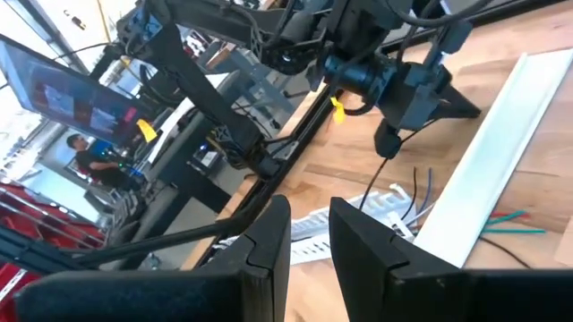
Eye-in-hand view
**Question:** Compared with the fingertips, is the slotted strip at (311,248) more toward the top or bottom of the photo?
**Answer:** Bottom.

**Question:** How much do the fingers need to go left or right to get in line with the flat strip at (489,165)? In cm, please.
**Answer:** 21.7 centimetres right.

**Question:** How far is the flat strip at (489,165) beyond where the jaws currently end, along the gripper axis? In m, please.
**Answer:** 0.201 metres.

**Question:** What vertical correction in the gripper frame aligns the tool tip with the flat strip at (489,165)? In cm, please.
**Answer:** 6.1 centimetres down.

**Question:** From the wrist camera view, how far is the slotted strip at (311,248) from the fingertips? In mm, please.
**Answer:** 311 millimetres.

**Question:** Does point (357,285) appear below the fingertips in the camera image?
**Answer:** Yes.

